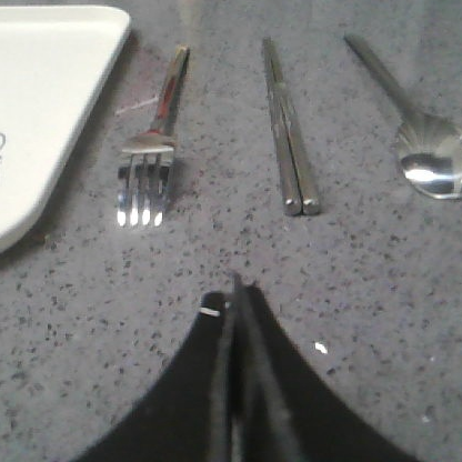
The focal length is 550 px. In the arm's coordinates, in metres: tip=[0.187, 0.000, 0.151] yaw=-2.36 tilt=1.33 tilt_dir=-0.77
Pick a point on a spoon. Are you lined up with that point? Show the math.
Spoon: pixel (440, 157)
Going straight down, the gripper lands at: (250, 450)
Gap right in the image: about 0.089 m
Gap up in the image: about 0.130 m
Image right, in the arm's axes = (cos(yaw), sin(yaw)) = (cos(-2.36), sin(-2.36)) = (-0.710, -0.704)
Image up, in the arm's axes = (-sin(yaw), cos(yaw)) = (0.704, -0.710)
Move = gap right * image right + gap up * image up = 0.089 * (-0.710, -0.704) + 0.130 * (0.704, -0.710) = (0.028, -0.155) m
Target = tip + move = (0.187, 0.000) + (0.028, -0.155) = (0.215, -0.155) m
Length of the move = sqrt(0.028^2 + (-0.155)^2) = 0.158 m
Lined up (within 0.02 m)? 0.158 >= 0.02, so no
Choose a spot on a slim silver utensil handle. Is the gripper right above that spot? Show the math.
Slim silver utensil handle: pixel (166, 112)
Going straight down, the gripper lands at: (250, 450)
Gap right in the image: about -0.037 m
Gap up in the image: about 0.182 m
Image right, in the arm's axes = (cos(yaw), sin(yaw)) = (cos(-2.36), sin(-2.36)) = (-0.710, -0.704)
Image up, in the arm's axes = (-sin(yaw), cos(yaw)) = (0.704, -0.710)
Move = gap right * image right + gap up * image up = -0.037 * (-0.710, -0.704) + 0.182 * (0.704, -0.710) = (0.154, -0.103) m
Target = tip + move = (0.187, 0.000) + (0.154, -0.103) = (0.341, -0.103) m
Length of the move = sqrt(0.154^2 + (-0.103)^2) = 0.185 m
Lined up (within 0.02 m)? 0.185 >= 0.02, so no
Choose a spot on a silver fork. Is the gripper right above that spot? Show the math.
Silver fork: pixel (148, 151)
Going straight down, the gripper lands at: (250, 450)
Gap right in the image: about -0.039 m
Gap up in the image: about 0.124 m
Image right, in the arm's axes = (cos(yaw), sin(yaw)) = (cos(-2.36), sin(-2.36)) = (-0.710, -0.704)
Image up, in the arm's axes = (-sin(yaw), cos(yaw)) = (0.704, -0.710)
Move = gap right * image right + gap up * image up = -0.039 * (-0.710, -0.704) + 0.124 * (0.704, -0.710) = (0.115, -0.061) m
Target = tip + move = (0.187, 0.000) + (0.115, -0.061) = (0.302, -0.061) m
Length of the move = sqrt(0.115^2 + (-0.061)^2) = 0.130 m
Lined up (within 0.02 m)? 0.130 >= 0.02, so no
